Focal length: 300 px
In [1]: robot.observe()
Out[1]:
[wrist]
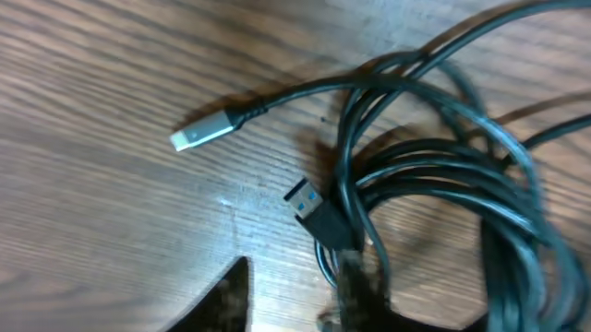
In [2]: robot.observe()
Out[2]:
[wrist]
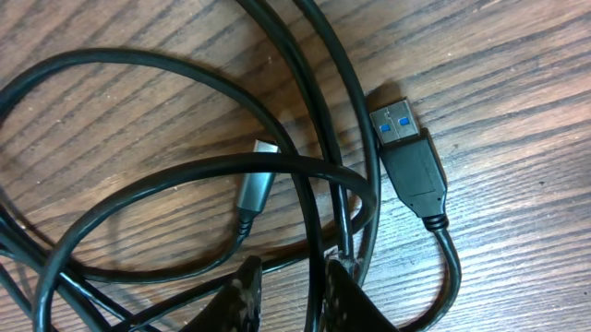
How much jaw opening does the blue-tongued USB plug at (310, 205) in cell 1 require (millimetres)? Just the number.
17
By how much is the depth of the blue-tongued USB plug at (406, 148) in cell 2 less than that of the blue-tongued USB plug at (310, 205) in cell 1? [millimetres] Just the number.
40
